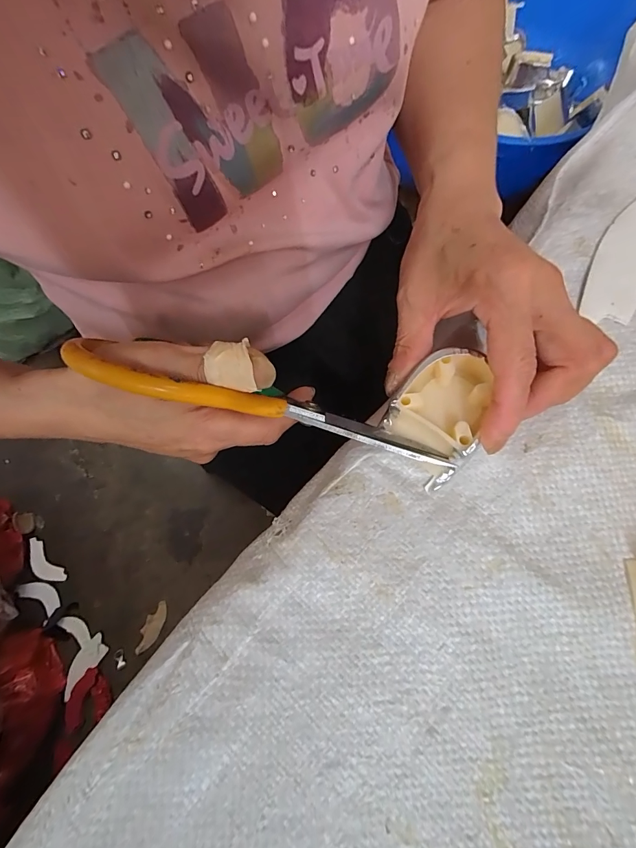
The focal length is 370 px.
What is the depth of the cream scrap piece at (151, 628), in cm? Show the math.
Endpoints: (165, 600), (137, 656)
Real size: about 13.5 cm
Size in the image = sqrt((165 - 137)^2 + (656 - 600)^2) = 63 px
Distance from the camera = focal length * real size / size in the image = 370 * 13.5 / 63 = 79.3 cm
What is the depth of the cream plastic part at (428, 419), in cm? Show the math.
Endpoints: (478, 351), (428, 492)
Real size: about 7.7 cm
Size in the image = sqrt((478 - 428)^2 + (492 - 351)^2) = 150 px
Distance from the camera = focal length * real size / size in the image = 370 * 7.7 / 150 = 19.0 cm
